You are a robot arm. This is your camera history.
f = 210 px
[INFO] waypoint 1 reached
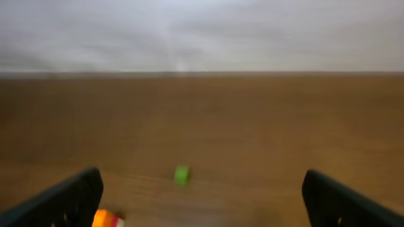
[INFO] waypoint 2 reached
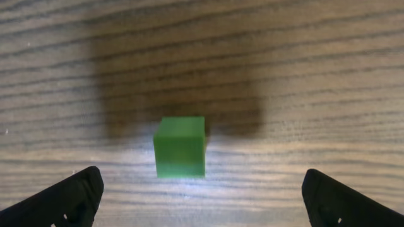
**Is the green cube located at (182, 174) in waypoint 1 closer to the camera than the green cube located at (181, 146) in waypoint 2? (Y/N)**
N

